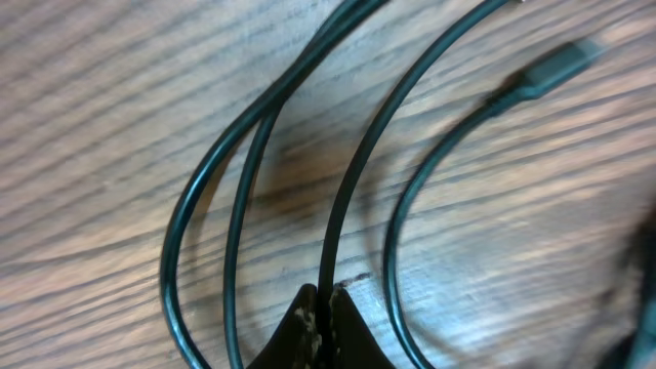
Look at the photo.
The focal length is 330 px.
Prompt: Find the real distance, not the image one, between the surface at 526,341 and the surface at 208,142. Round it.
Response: As the crow flies, the surface at 526,341 to the surface at 208,142 is 15 centimetres.

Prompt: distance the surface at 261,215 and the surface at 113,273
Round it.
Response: Going straight from the surface at 261,215 to the surface at 113,273 covers 6 centimetres.

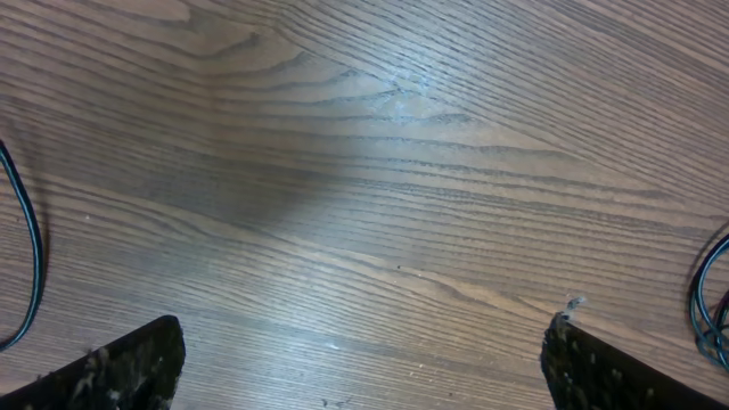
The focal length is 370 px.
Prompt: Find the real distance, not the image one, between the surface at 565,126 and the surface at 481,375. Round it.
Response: As the crow flies, the surface at 565,126 to the surface at 481,375 is 22 centimetres.

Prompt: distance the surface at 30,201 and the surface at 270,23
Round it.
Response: Going straight from the surface at 30,201 to the surface at 270,23 covers 19 centimetres.

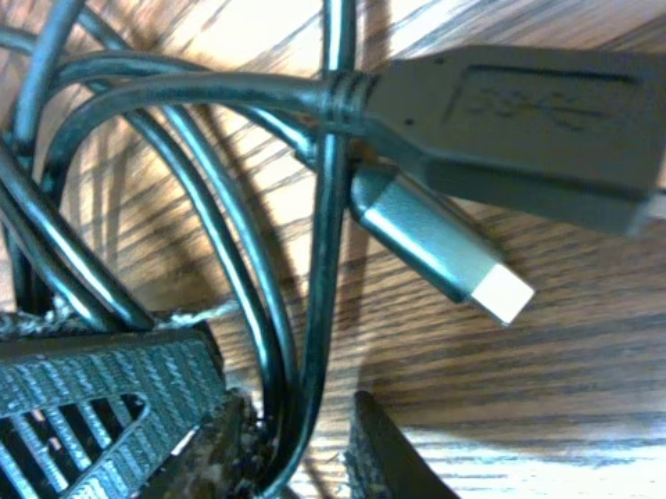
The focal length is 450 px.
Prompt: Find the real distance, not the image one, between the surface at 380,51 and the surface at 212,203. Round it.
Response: As the crow flies, the surface at 380,51 to the surface at 212,203 is 4 centimetres.

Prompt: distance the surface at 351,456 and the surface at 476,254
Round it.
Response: Going straight from the surface at 351,456 to the surface at 476,254 covers 5 centimetres.

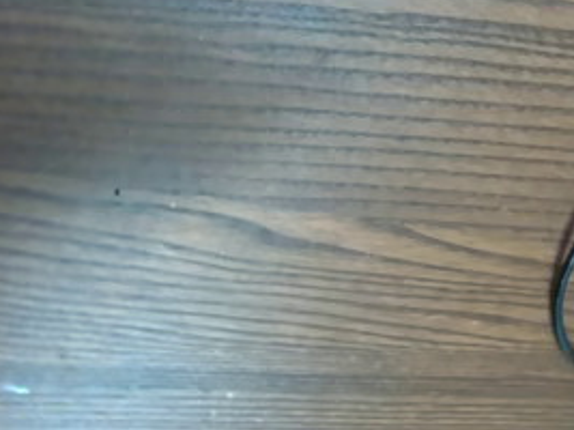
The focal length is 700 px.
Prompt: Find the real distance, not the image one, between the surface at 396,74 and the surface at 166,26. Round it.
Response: As the crow flies, the surface at 396,74 to the surface at 166,26 is 8 centimetres.

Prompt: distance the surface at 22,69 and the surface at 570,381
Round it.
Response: Going straight from the surface at 22,69 to the surface at 570,381 covers 28 centimetres.

